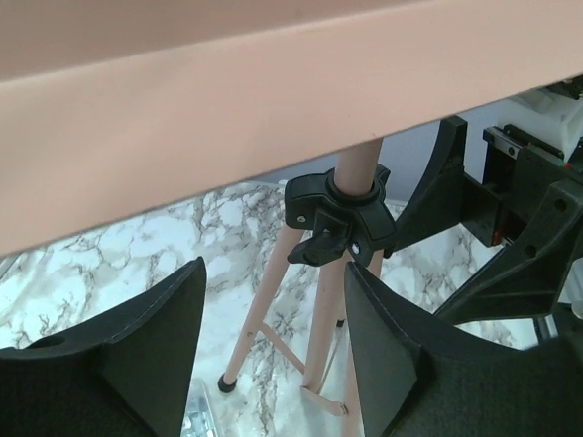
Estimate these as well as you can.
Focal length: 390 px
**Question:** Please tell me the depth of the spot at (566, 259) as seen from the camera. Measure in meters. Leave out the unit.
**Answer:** 0.235

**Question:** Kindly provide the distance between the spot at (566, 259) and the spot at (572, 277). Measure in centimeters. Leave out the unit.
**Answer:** 39.6

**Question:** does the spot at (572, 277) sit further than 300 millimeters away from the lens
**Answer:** yes

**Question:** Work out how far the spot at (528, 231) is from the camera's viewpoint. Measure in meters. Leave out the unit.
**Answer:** 0.237

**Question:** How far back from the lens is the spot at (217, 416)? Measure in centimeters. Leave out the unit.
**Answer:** 41.4

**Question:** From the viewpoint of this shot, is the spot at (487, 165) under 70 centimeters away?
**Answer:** yes

